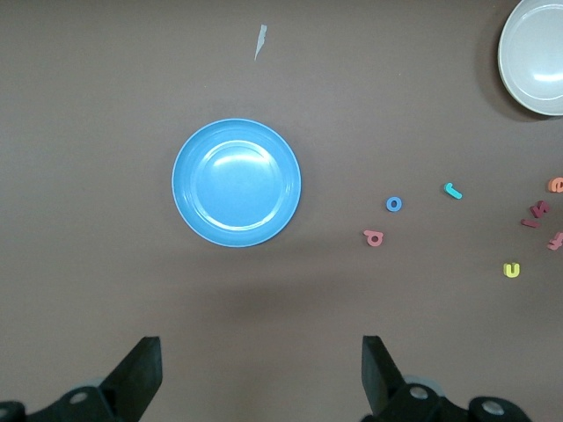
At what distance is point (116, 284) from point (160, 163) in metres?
0.212

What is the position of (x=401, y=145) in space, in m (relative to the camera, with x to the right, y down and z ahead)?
(0.190, -0.112, 0.551)

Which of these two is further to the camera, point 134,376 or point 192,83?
point 192,83

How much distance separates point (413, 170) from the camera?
55.6cm

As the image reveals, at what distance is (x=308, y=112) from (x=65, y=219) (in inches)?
16.71

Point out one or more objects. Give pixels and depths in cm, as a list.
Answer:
- empty blue plate [235, 183]: 54.1 cm
- beige-white plate [537, 52]: 53.5 cm

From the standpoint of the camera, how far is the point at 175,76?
1.723ft

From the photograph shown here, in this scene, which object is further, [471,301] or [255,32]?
[471,301]

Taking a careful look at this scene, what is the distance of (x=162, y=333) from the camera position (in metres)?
0.570

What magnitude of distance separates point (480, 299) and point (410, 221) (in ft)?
0.623

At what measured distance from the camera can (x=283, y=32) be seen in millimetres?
524

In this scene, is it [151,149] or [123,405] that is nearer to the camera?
[123,405]

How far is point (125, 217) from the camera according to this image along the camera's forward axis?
546 millimetres

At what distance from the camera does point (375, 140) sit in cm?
54.8

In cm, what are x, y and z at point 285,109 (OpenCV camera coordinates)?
(0.2, -16.6, 53.7)

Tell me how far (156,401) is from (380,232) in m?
0.480

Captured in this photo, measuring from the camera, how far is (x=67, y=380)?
22.54 inches

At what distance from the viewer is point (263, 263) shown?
56.3 cm
